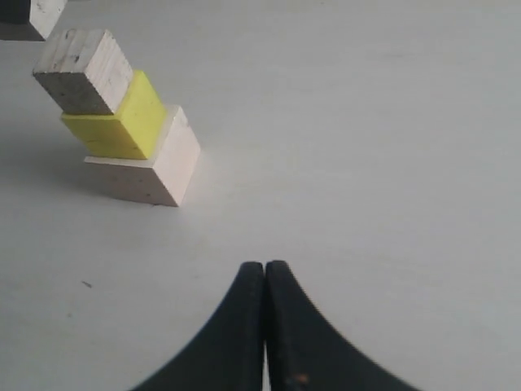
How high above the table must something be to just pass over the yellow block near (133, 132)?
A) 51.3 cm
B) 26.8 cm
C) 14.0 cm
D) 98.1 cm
C
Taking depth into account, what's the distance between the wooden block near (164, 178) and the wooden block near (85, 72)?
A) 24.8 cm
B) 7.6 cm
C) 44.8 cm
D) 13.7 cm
D
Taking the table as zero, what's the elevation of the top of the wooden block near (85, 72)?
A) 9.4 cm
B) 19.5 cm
B
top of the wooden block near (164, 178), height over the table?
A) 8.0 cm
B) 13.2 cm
A
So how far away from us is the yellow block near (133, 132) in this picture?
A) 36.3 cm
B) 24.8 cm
A
